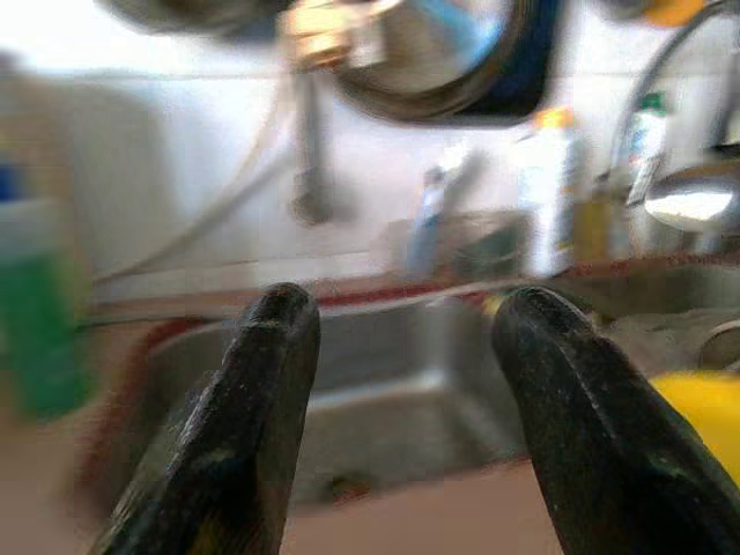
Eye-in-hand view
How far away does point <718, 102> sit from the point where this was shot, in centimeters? 74.7cm
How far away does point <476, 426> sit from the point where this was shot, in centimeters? 58.1cm
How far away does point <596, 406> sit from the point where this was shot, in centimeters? 6.5cm
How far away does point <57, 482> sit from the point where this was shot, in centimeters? 31.4cm
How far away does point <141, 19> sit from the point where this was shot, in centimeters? 48.1cm
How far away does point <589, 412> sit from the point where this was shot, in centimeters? 6.6cm
